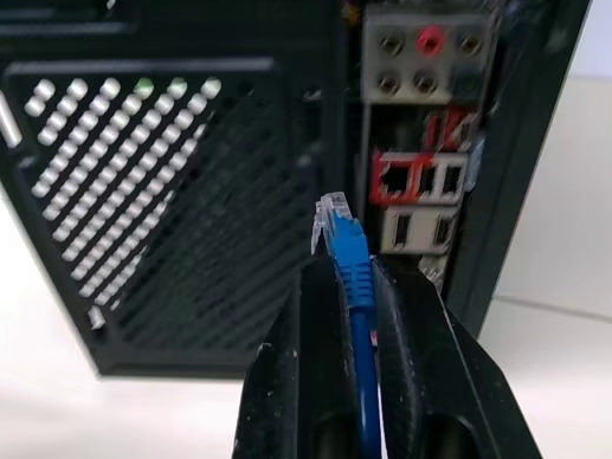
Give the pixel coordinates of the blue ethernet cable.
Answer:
[349, 258]

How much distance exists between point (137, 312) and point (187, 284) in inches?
1.30

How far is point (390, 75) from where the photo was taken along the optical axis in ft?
0.48

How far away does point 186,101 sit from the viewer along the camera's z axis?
0.15 metres

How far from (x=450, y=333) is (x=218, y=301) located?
0.524ft

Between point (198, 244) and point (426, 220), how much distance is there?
9.3 cm

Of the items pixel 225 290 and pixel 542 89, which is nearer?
pixel 542 89

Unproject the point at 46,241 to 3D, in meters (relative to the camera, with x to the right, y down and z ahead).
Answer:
(-0.108, 0.005, 0.193)

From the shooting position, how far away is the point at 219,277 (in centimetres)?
20.6

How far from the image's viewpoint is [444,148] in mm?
167

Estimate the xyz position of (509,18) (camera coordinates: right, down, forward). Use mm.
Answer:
(61, -63, 138)

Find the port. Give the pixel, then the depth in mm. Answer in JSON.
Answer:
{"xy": [397, 178], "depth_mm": 173}

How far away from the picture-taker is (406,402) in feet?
0.21

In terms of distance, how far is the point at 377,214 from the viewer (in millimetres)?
184

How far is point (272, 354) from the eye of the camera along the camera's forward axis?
6.8 centimetres

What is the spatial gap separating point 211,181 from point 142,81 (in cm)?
4.2

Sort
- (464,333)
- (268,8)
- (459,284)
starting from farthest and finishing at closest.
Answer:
(459,284) → (268,8) → (464,333)

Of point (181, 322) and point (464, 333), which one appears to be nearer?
point (464, 333)

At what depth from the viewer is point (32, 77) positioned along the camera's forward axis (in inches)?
5.85
